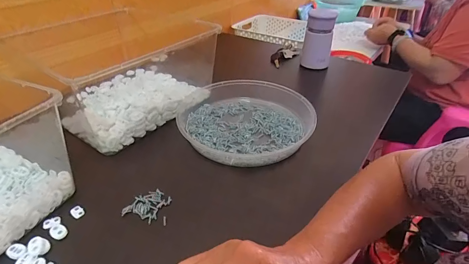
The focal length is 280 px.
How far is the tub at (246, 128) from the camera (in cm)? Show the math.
Endpoints: (175, 121), (316, 121)
Actual span: about 25.2 cm
Span in the image = 316 - 175 = 141 px
Distance from the camera = focal length * actual span / span in the image = 280 * 25.2 / 141 = 50.0 cm
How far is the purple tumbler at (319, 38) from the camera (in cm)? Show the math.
Endpoints: (324, 8), (313, 69)
Actual span: about 15.2 cm
Span in the image = sqrt((324 - 313)^2 + (69 - 8)^2) = 62 px
Distance from the camera = focal length * actual span / span in the image = 280 * 15.2 / 62 = 68.6 cm
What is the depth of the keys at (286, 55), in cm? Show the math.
Endpoints: (271, 63), (295, 47)
Actual span: about 7.8 cm
Span in the image = sqrt((295 - 271)^2 + (63 - 47)^2) = 29 px
Distance from the camera = focal length * actual span / span in the image = 280 * 7.8 / 29 = 75.3 cm
